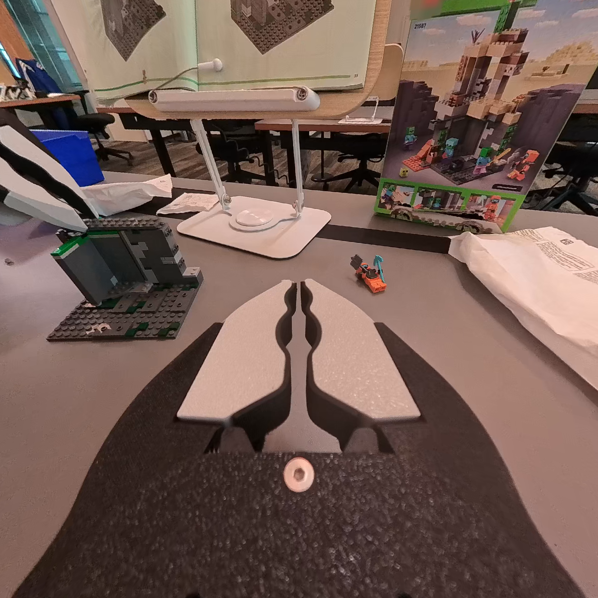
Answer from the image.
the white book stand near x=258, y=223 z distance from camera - 40.1 cm.
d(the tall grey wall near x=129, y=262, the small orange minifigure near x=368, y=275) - 27.1 cm.
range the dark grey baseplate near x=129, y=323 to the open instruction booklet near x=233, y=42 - 32.7 cm.
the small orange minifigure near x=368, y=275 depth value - 28.7 cm.
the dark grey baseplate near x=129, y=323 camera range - 25.4 cm.
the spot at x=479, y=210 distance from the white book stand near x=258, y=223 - 32.4 cm.
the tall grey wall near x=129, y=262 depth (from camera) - 28.2 cm.
